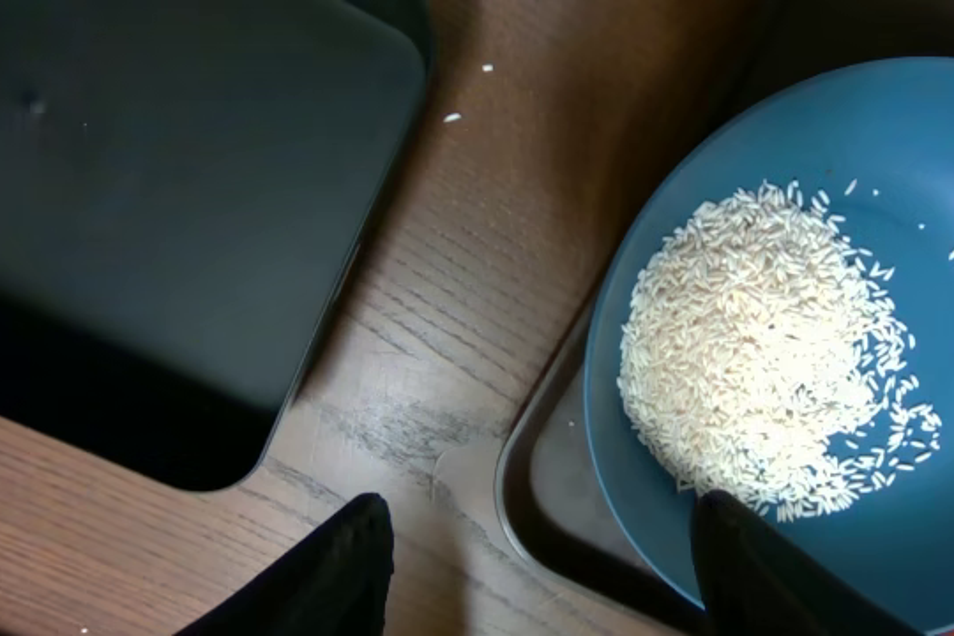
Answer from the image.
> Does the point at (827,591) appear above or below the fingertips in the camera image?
The point at (827,591) appears below the fingertips in the camera image.
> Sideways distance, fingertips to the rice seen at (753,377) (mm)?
84 mm to the right to line up with the rice seen at (753,377).
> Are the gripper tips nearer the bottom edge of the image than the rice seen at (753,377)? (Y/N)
Y.
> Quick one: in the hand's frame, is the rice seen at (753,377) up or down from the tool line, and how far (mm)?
In the gripper's own frame, the vertical correction needed to align with the rice seen at (753,377) is 49 mm down.
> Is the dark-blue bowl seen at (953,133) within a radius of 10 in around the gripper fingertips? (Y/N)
Y
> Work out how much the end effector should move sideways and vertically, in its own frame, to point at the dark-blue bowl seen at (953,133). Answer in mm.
In gripper coordinates, pointing the fingers straight at the dark-blue bowl seen at (953,133) calls for a shift of 142 mm to the right and 43 mm up.
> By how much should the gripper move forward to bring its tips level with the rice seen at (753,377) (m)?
About 0.124 m.
